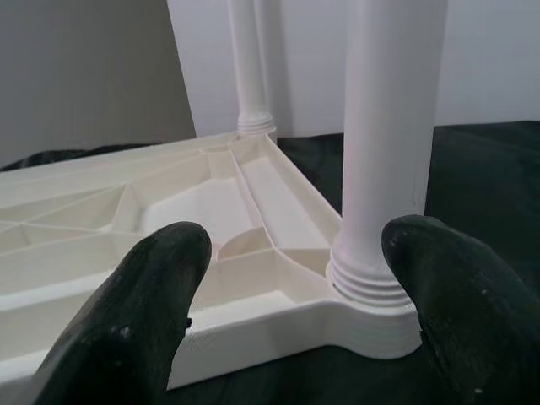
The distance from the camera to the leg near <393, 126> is 5.1 inches.
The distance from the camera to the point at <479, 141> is 14.7 inches.
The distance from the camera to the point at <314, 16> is 16.5 inches.
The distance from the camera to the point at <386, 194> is 5.5 inches.
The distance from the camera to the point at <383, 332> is 5.9 inches.
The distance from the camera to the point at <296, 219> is 10.4 inches.
